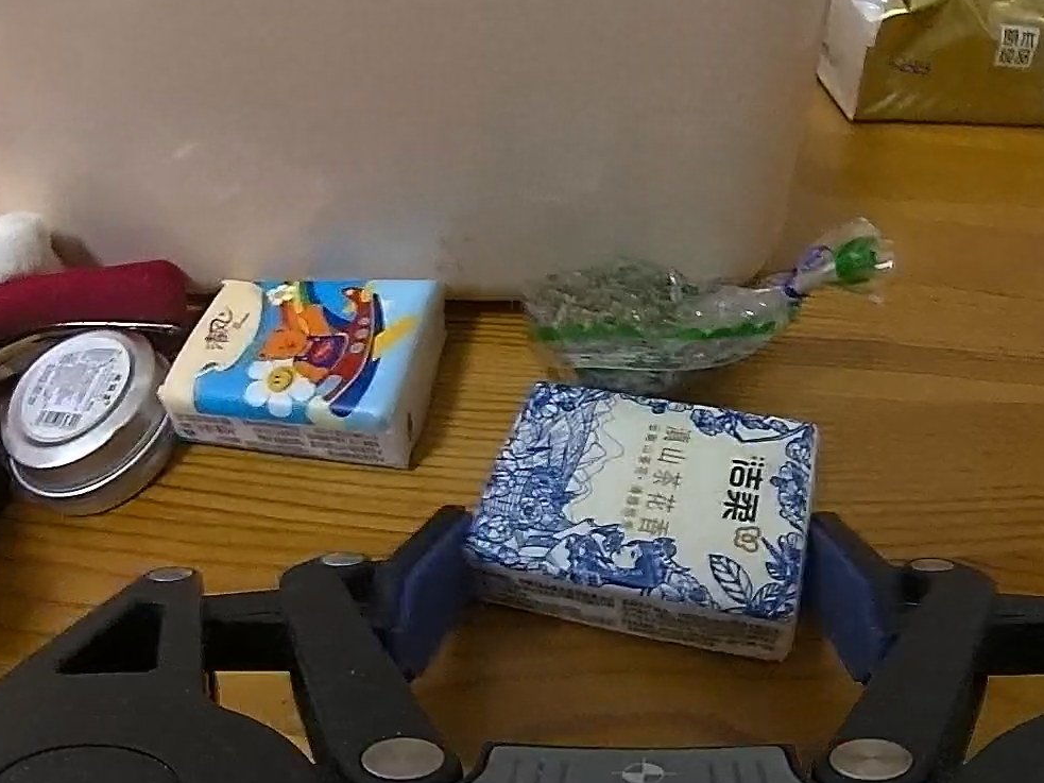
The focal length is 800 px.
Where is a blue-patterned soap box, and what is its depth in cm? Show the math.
Position in the image: (634, 515)
Edge pixels: (486, 485), (805, 544)
Apparent size = √((805 − 486)² + (544 − 485)²) = 324 px
True size ≈ 5.6 cm
Depth = focal length × true size ÷ apparent size = 800 × 5.6 ÷ 324 = 13.8 cm
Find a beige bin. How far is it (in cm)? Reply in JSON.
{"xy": [480, 55], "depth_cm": 15.5}
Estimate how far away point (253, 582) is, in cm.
15.3
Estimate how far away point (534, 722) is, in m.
0.135
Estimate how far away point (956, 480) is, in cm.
18.1
